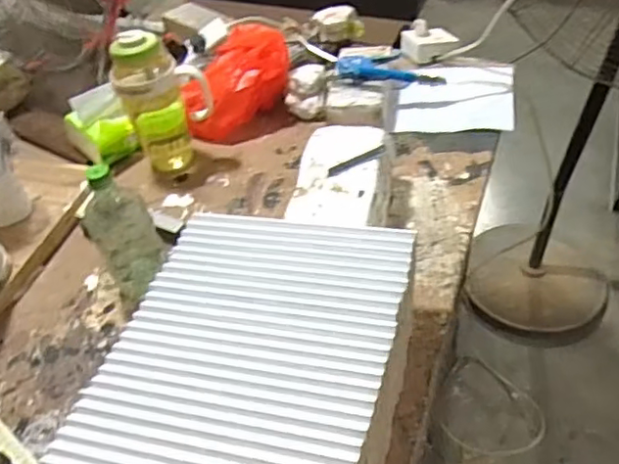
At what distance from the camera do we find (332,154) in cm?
81.9

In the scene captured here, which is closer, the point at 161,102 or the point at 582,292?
the point at 161,102

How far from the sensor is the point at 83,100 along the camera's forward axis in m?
0.95

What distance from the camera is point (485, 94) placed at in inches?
40.85

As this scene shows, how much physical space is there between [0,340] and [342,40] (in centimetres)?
76.5

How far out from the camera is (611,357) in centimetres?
150.7

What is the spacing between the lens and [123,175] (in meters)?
0.98

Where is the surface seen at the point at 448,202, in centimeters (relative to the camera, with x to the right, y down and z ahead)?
(19.8, -4.3, 87.1)

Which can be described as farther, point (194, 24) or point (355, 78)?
point (194, 24)

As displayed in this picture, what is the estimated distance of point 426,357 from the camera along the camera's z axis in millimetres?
710

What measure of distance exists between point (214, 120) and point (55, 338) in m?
0.41

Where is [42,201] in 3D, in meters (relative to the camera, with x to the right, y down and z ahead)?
(-0.396, -0.046, 0.905)

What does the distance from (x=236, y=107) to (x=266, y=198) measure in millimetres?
172

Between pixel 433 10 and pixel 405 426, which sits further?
pixel 433 10

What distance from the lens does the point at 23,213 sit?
879 millimetres

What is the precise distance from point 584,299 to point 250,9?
157.9cm

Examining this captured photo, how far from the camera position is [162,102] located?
3.160 feet

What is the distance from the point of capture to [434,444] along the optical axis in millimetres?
1391

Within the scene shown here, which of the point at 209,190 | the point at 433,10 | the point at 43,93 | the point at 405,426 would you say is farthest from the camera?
the point at 433,10

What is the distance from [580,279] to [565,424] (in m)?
0.38

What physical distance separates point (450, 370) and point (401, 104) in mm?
755

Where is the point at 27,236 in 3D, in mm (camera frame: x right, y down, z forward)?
(-399, 6, 865)

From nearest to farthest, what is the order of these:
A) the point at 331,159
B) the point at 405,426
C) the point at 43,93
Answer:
the point at 405,426
the point at 331,159
the point at 43,93
